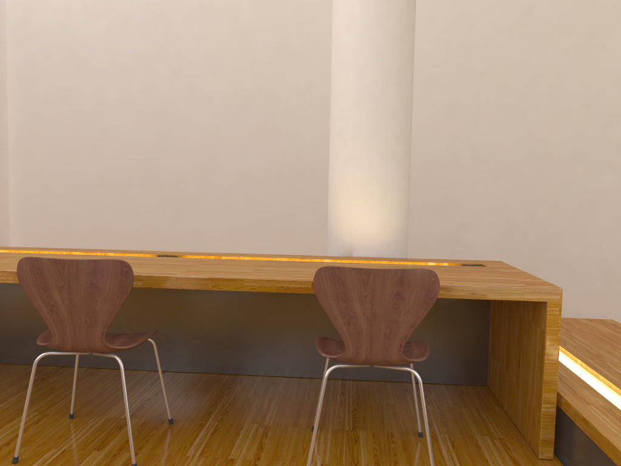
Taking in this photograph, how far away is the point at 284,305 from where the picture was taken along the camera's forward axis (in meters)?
2.65

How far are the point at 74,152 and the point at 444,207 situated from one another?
3.12 m

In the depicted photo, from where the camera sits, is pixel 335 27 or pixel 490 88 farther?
pixel 490 88

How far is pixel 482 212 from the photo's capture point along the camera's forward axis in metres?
4.32

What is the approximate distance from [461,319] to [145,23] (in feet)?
11.5

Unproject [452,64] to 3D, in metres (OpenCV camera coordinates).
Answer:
(1.12, -1.33, 4.25)

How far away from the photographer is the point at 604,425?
64.1 inches

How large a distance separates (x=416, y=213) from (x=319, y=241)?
2.69ft

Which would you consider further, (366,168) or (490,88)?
(490,88)

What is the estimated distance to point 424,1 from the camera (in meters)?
4.23

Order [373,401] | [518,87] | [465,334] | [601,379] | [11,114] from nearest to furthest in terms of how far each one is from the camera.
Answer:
[601,379]
[373,401]
[465,334]
[518,87]
[11,114]

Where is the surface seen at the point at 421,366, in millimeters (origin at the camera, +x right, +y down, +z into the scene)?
(540, 652, 2623)

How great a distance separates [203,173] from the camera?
4464 mm

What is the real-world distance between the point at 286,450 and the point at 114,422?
719mm

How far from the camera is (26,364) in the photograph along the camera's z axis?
2783mm

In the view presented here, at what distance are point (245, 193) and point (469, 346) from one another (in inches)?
95.5

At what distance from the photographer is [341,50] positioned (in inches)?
105

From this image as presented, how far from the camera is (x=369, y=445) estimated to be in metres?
1.96

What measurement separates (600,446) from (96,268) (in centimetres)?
162

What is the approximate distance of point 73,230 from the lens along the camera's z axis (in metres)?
4.59

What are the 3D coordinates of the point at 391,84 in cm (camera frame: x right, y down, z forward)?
(39, -72, 261)

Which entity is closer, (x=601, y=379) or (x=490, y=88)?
(x=601, y=379)

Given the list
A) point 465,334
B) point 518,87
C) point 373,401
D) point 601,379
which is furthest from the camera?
point 518,87
